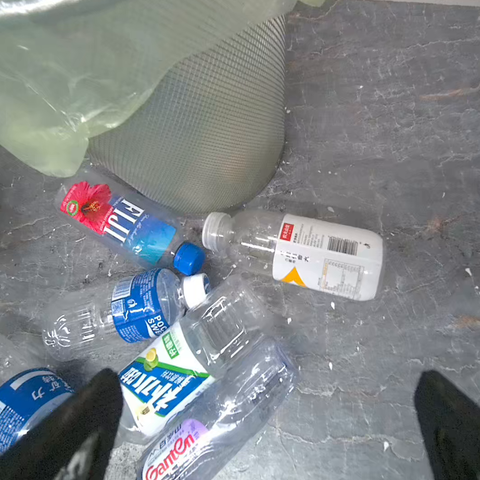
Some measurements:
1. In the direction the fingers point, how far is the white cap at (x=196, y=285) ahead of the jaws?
Around 18.6cm to go.
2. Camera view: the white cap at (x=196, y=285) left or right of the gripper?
Left, judging by the image.
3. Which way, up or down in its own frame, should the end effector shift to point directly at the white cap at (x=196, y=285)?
It's down.
